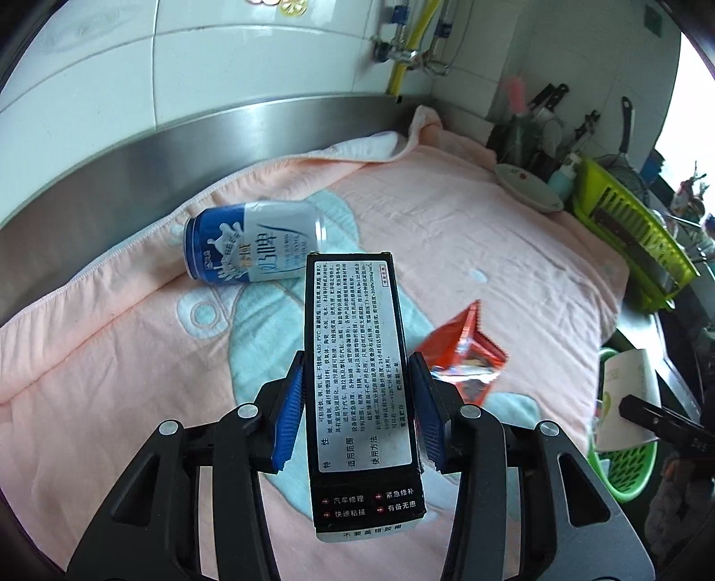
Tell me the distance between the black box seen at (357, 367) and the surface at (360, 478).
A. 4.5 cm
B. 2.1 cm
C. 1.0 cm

A

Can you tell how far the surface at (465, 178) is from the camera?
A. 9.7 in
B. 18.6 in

B

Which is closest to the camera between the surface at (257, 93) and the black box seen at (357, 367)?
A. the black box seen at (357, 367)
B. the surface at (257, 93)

A

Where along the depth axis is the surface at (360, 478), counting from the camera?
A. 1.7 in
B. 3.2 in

B

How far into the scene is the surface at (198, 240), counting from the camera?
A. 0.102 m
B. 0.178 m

B

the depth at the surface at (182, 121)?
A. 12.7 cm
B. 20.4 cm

B

